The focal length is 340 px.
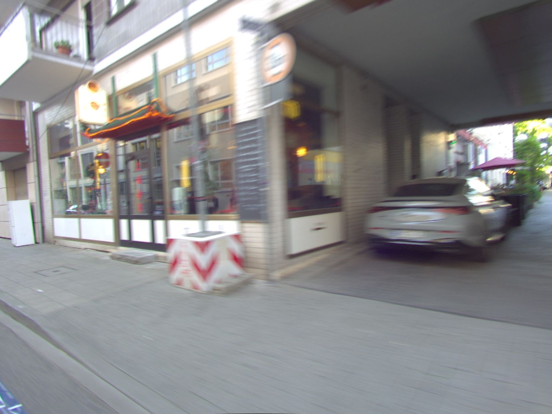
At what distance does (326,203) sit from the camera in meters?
7.94

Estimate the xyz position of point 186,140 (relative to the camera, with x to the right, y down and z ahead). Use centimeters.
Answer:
(-181, -130, 688)

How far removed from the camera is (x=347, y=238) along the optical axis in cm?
707

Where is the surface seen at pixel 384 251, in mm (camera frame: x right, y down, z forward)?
(2056, 816, 6621)

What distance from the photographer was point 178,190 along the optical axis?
6.59 meters

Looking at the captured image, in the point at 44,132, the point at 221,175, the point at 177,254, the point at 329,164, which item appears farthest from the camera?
the point at 44,132

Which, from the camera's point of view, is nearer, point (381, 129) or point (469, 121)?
point (381, 129)

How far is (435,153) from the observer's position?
12888 mm

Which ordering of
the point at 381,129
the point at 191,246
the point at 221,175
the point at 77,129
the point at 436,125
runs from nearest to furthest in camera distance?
the point at 191,246 → the point at 221,175 → the point at 381,129 → the point at 77,129 → the point at 436,125

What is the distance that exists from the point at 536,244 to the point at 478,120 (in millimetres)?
8918

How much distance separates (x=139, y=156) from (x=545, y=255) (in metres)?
7.90

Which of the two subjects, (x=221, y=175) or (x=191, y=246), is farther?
(x=221, y=175)

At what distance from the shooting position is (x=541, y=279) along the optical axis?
4.66 meters

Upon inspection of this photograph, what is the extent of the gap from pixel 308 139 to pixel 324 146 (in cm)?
40

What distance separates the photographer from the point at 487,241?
214 inches

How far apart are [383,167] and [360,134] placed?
1522mm

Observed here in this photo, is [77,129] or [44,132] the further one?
[44,132]

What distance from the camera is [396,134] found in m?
10.5

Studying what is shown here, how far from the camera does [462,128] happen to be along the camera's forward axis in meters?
15.3

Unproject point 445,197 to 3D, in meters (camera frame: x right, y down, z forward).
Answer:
(2.68, -0.14, 5.58)

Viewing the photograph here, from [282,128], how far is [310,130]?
222 cm

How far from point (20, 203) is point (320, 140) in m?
10.2

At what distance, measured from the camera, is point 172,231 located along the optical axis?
674 cm
